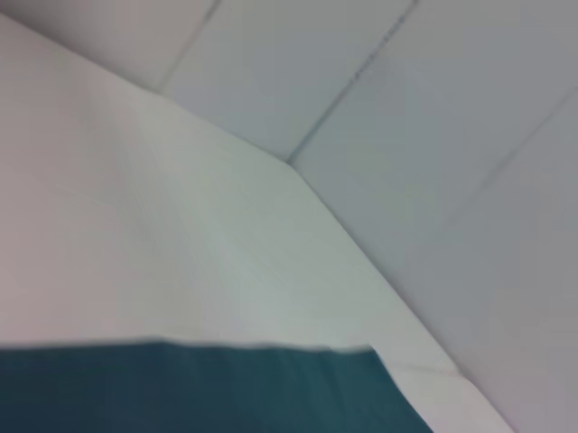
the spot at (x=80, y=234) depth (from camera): 0.483 m
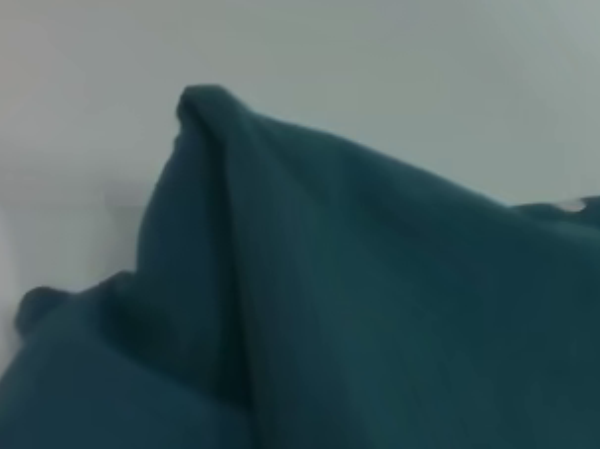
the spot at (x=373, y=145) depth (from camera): 0.428 m
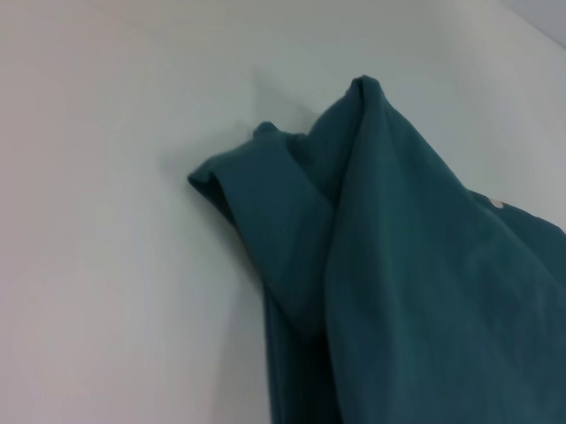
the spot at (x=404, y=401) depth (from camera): 0.248 m
